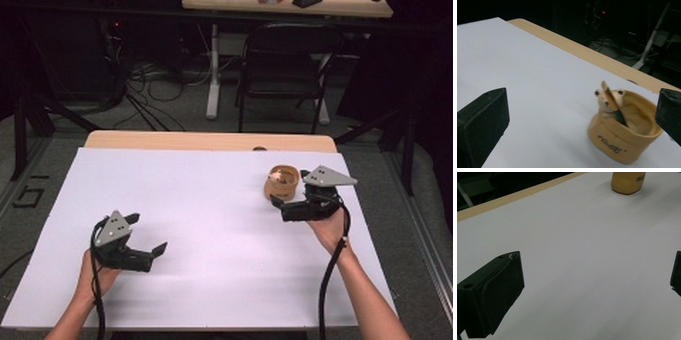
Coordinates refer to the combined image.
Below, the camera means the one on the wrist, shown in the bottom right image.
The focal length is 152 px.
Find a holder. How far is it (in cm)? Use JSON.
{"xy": [627, 182], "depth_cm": 33.9}
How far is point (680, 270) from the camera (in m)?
0.084
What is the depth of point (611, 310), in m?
0.161
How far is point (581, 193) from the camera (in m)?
0.375
